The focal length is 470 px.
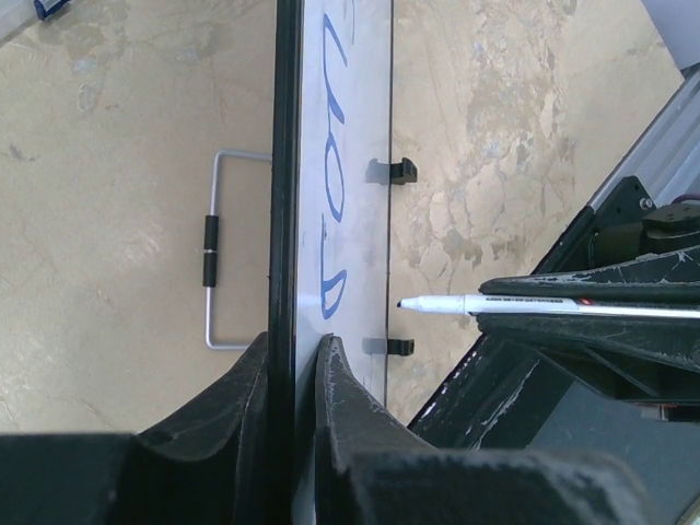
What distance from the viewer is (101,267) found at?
1.052ft

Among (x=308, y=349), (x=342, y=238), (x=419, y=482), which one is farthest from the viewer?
(x=342, y=238)

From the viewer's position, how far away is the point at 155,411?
33.2cm

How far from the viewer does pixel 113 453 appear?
0.033 metres

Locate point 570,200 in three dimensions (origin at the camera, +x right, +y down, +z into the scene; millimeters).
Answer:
(236, -66, 517)

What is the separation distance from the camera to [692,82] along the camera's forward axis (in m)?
0.608

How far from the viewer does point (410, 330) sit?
42.7 cm

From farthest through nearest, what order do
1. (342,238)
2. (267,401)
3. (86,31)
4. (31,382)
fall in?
(86,31), (31,382), (342,238), (267,401)

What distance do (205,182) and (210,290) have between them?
0.083 metres

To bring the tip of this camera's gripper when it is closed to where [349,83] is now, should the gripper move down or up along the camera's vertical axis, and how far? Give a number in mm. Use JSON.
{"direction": "up", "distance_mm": 92}

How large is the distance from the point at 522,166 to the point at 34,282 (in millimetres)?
445

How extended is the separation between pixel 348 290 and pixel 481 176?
0.327 meters

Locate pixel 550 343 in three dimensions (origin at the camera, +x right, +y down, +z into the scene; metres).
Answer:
(0.084, 0.034, 0.201)

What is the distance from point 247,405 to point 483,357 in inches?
15.90

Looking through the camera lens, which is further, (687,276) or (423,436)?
(423,436)

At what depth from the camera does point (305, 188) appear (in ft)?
0.384

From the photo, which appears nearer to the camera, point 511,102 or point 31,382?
point 31,382

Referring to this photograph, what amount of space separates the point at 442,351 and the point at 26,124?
378mm

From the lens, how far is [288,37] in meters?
0.111

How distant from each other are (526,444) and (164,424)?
0.470 meters

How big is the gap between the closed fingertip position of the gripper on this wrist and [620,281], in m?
0.131

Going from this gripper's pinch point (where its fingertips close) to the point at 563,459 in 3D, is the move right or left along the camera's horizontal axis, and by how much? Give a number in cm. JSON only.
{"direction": "right", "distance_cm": 3.3}

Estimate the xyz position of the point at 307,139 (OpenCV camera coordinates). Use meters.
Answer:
(-0.011, -0.031, 0.118)

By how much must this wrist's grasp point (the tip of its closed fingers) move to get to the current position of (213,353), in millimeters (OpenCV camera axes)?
(-87, 44, 204)

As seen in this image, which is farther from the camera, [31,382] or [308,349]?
[31,382]

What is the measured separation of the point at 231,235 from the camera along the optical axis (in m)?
0.360

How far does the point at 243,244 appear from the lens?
36.4 cm
